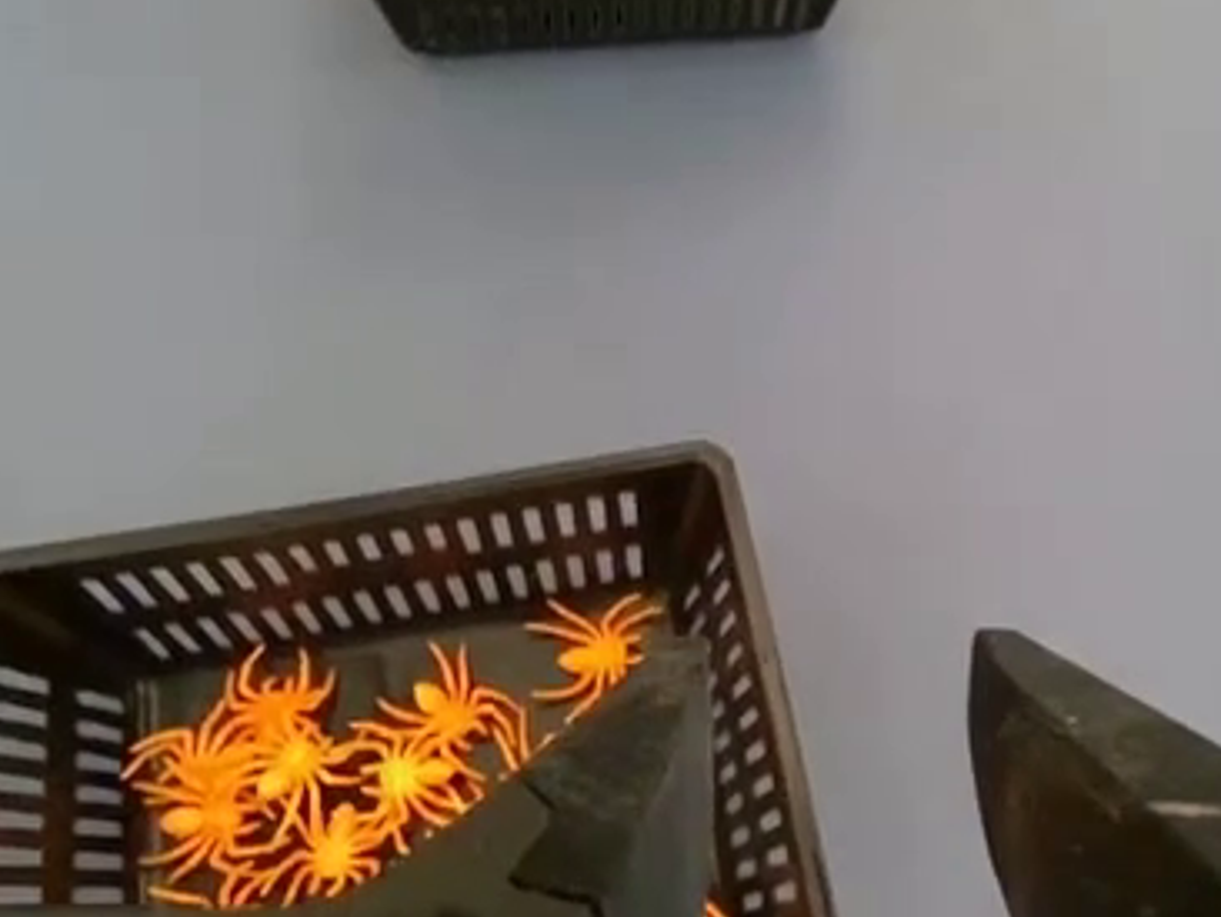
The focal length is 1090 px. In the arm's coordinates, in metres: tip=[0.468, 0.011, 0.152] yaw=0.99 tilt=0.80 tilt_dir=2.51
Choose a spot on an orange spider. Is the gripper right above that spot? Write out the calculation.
Orange spider: pixel (462, 711)
Where the gripper would land: (758, 853)
Gap right in the picture ≈ -0.066 m
Gap up in the picture ≈ 0.035 m
Picture right, in the arm's axes = (cos(yaw), sin(yaw)) = (cos(0.99), sin(0.99)) = (0.549, 0.836)
Picture up, in the arm's axes = (-sin(yaw), cos(yaw)) = (-0.836, 0.549)
Move = gap right · picture right + gap up · picture up = -0.066 · (0.549, 0.836) + 0.035 · (-0.836, 0.549) = (-0.065, -0.036) m
New position = tip + move = (0.468, 0.011) + (-0.065, -0.036) = (0.403, -0.025) m
Length of the move = √((-0.065)² + (-0.036)²) = 0.074 m
Lined up (within 0.02 m)? 0.074 ≥ 0.02, so no
